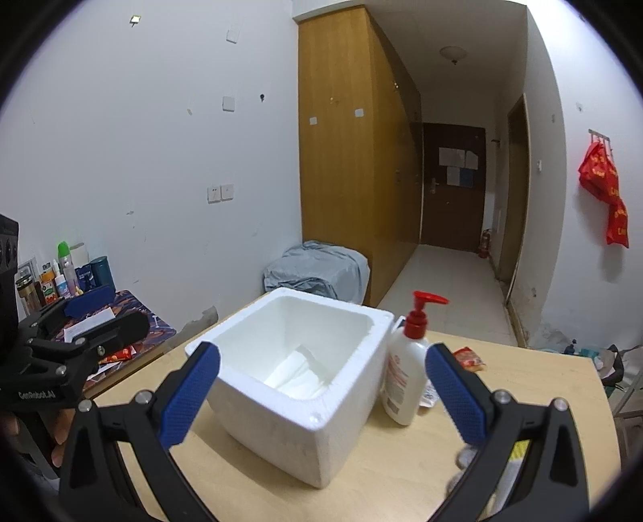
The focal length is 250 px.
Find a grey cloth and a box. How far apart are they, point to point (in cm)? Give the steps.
Grey cloth: pixel (318, 269), depth ≈ 152.5 cm
Box: pixel (281, 414), depth ≈ 15.9 cm
Difference across the image ≈ 12.7 cm
Depth difference = 152.5 - 15.9 = 136.6 cm
Straight-line distance = √(difference across the image² + depth difference²) = √(12.7² + 136.6²) = 137.2 cm
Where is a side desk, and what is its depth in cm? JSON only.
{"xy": [162, 331], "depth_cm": 51.4}
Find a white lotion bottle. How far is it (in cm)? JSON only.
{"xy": [406, 378], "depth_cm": 26.4}
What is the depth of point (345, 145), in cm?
152.6
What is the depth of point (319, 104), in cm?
149.3
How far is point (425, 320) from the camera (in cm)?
25.9
